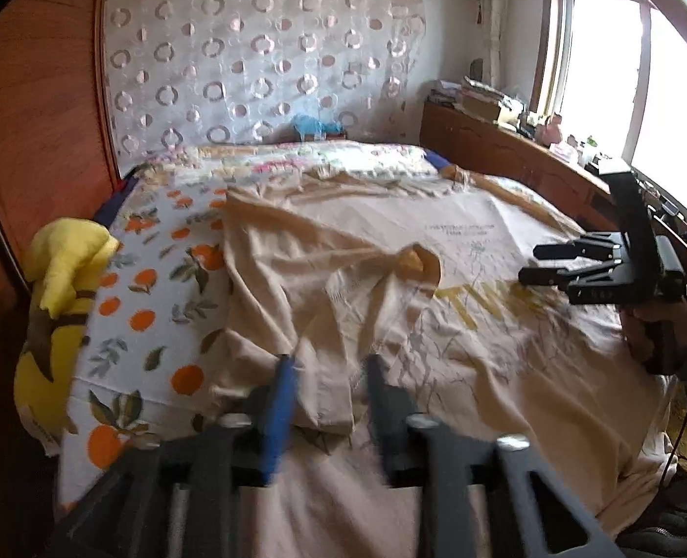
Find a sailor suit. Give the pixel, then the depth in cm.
No sailor suit visible.
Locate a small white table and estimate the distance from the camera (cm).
Not in frame.
the depth at point (372,153)? Answer in cm. Digits only.
134.2
Find a wooden cabinet. Give the pixel, then the depth in cm.
(507,157), 144.9 centimetres
Point (404,357) is how far from the camera? Answer in cm. Digits only.
17.7
